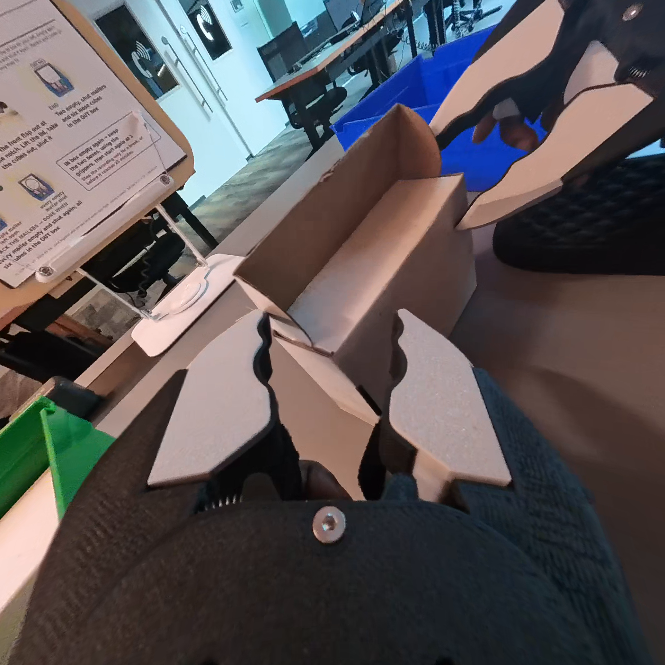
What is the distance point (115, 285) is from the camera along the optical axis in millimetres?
1826

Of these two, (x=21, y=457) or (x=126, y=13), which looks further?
(x=126, y=13)

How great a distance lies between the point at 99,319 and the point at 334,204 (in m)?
3.780

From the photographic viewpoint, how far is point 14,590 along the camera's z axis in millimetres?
190

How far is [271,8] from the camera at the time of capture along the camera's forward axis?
4122mm

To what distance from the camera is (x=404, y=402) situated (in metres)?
0.078

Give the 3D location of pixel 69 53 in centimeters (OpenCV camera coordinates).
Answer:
(-32.3, -34.2, 34.2)

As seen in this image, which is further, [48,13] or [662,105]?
[48,13]

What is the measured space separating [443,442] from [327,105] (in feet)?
10.620

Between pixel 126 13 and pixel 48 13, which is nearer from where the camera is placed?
pixel 48 13

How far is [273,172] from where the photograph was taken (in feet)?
11.826

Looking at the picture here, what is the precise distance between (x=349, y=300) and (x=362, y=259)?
0.103ft

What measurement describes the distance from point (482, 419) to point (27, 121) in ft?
1.788

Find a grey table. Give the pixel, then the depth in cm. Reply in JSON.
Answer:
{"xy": [575, 360], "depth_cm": 18.2}

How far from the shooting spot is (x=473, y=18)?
3.426 metres

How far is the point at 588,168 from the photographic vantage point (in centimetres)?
14.0

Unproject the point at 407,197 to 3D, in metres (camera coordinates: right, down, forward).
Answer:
(0.050, -0.091, 0.187)

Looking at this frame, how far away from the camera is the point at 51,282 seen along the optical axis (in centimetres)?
36.0
